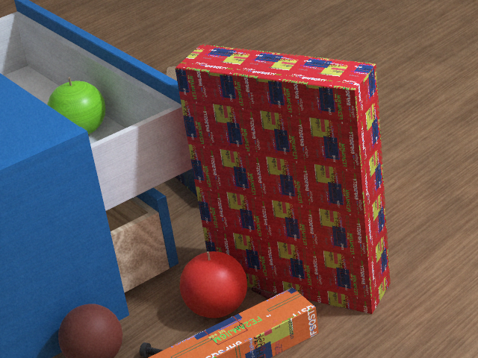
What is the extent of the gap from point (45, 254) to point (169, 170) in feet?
0.567

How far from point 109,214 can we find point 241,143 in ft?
0.875

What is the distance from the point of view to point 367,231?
1.131 metres

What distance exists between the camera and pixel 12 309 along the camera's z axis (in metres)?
1.133

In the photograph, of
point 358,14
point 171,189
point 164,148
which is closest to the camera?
point 164,148

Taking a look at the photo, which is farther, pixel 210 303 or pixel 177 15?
pixel 177 15

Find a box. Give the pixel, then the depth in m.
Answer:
[290, 170], 1.128 m

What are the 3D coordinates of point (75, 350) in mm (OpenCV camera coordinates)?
(-167, 175, 1130)

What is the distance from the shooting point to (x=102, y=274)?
1.189 m

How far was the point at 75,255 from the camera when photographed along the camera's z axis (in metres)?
1.157

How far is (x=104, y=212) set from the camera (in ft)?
3.804

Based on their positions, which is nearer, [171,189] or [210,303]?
[210,303]

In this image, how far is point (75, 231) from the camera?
1.145 m

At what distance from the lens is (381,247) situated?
117.6cm

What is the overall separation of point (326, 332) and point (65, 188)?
0.311 m

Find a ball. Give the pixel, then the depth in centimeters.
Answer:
(90, 333), 112.7 centimeters

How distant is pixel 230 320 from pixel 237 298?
0.140 ft

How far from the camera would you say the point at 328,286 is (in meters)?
1.191

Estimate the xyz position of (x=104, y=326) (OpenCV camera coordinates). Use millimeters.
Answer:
(-138, 151, 1134)
